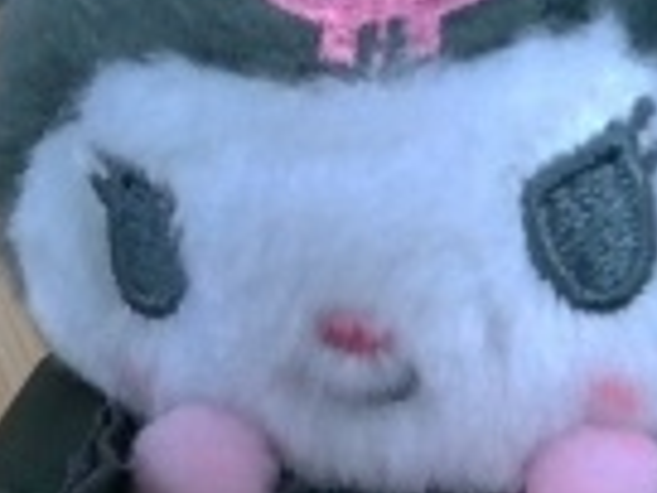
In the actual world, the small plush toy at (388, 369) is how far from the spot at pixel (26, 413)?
3.1 cm

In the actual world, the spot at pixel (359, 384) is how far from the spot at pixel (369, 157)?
1.6 cm

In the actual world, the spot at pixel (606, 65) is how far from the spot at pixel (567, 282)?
1.4 cm

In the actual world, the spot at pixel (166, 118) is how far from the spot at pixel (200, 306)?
1.3 cm

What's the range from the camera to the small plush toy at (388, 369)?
7.2 cm

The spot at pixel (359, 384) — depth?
7.2 cm

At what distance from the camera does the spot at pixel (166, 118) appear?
7.2 cm

